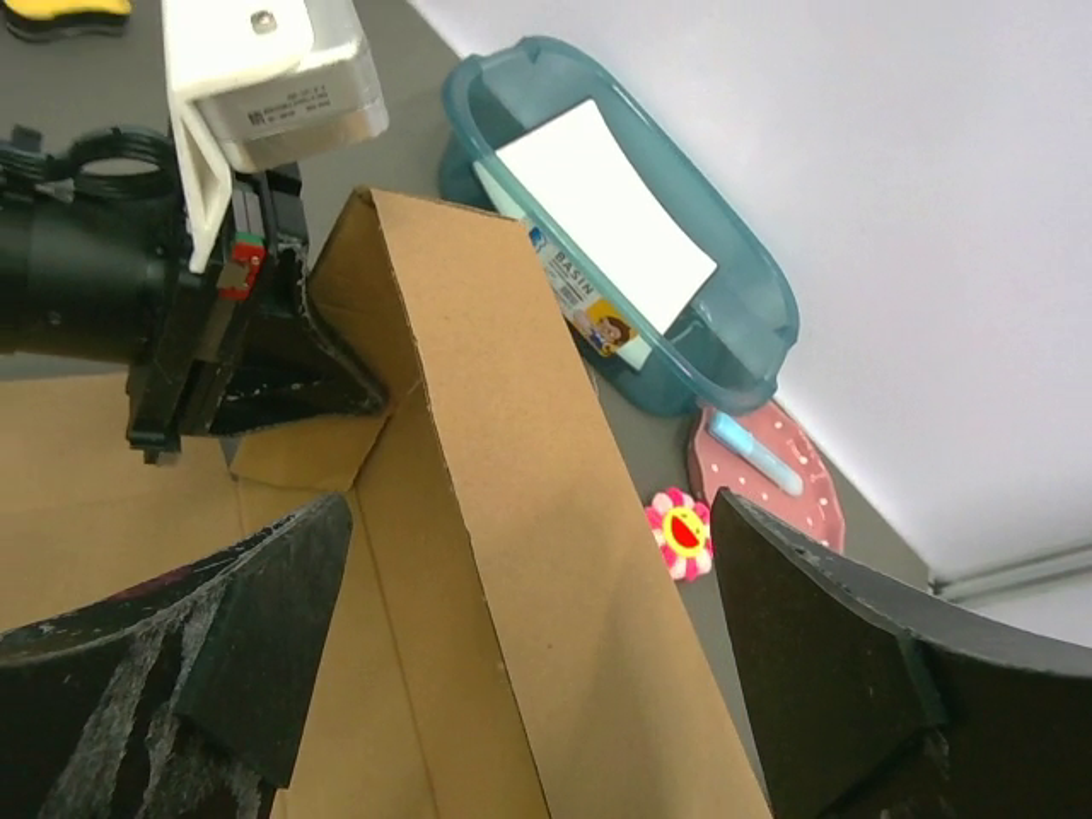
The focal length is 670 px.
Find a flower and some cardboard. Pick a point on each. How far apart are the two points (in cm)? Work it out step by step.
Flower: at (676, 519), depth: about 51.8 cm
Cardboard: at (430, 703), depth: about 29.7 cm
Gap in the image plane: about 16.0 cm
Depth gap = 51.8 - 29.7 = 22.1 cm
Straight-line distance = sqrt(gap in the image plane^2 + depth gap^2) = sqrt(16.0^2 + 22.1^2) = 27.3 cm
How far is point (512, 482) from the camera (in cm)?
17.7
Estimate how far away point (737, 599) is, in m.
0.129
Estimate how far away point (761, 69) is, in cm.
58.5
